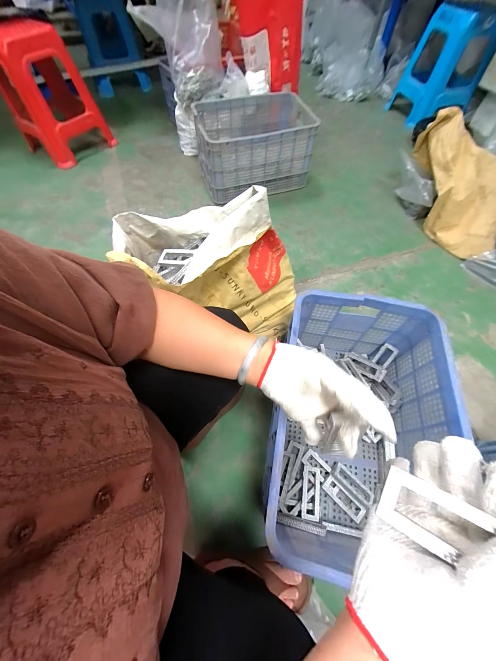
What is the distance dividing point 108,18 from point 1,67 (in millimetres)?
732

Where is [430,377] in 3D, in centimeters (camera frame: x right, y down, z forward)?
(42.0, 10.9, 55.6)

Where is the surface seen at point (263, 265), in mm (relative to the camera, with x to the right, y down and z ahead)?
(38, -164, 612)

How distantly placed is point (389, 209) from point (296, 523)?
1413mm

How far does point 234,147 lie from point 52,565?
48.51 inches

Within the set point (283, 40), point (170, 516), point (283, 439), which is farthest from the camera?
point (283, 40)

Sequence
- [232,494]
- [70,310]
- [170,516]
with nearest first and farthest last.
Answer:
[70,310] → [170,516] → [232,494]

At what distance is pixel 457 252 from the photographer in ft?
3.427

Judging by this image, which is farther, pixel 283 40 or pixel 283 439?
pixel 283 40

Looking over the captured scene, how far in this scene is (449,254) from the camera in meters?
1.046

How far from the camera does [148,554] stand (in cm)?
17.5

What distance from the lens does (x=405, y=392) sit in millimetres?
642

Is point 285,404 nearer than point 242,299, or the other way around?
point 285,404

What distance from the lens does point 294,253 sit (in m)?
1.045

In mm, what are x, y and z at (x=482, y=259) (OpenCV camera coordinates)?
(966, -292, 995)

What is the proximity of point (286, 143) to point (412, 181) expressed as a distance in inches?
24.72

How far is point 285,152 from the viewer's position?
111.3cm

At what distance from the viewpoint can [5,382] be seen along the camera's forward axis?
0.139 metres

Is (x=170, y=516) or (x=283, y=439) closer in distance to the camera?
(x=170, y=516)

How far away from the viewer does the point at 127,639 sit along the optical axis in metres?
0.142

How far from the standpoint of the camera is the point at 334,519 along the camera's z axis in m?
0.601

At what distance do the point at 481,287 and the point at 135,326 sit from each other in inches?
49.94

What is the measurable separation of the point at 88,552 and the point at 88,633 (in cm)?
3.5
